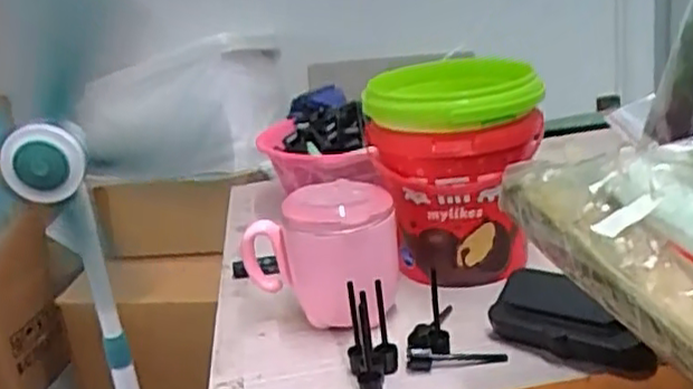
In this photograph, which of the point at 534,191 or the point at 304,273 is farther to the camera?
the point at 304,273

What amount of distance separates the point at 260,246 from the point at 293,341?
129mm

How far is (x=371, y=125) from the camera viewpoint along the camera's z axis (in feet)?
1.838

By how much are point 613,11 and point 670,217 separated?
1410mm

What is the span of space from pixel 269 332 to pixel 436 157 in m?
0.179

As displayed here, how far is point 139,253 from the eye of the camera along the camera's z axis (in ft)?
5.699

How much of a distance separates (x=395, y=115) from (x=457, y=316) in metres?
0.152

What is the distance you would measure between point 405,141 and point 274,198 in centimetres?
28.4

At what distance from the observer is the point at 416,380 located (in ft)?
1.511

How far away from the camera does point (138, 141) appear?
1.989 m

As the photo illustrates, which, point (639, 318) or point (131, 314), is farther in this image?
point (131, 314)

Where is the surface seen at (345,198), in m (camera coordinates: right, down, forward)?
(0.000, 0.003, 0.500)

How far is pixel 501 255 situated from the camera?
555 millimetres

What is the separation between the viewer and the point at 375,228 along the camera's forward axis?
1.616 ft

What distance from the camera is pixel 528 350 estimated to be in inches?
18.58

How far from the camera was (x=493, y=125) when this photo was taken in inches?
20.11

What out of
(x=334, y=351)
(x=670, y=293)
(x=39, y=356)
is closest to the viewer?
(x=670, y=293)

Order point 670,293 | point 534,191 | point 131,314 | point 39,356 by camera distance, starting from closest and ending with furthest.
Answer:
point 670,293
point 534,191
point 131,314
point 39,356

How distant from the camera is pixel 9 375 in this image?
69.51 inches

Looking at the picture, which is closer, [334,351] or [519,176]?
[519,176]

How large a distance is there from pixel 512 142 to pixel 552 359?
0.499 feet

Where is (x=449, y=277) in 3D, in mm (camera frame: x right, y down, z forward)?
(78, 63, 556)

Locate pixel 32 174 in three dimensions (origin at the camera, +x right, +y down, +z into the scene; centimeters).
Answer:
(-42.1, -2.6, 98.4)
